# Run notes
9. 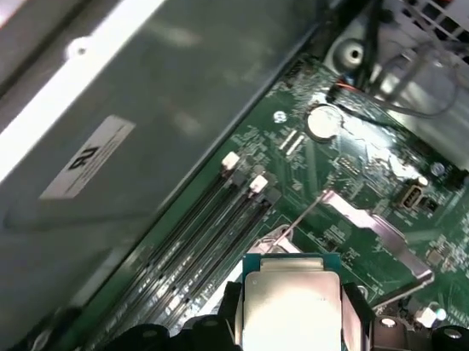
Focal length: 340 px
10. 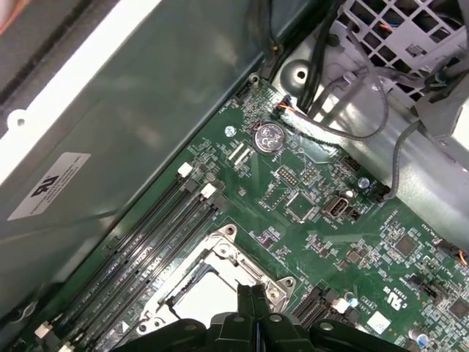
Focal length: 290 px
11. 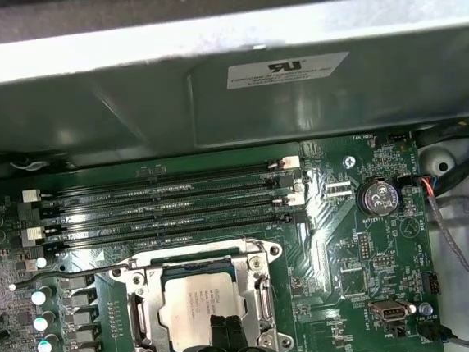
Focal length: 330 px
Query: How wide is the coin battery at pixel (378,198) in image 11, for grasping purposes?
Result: Roughly 24 mm
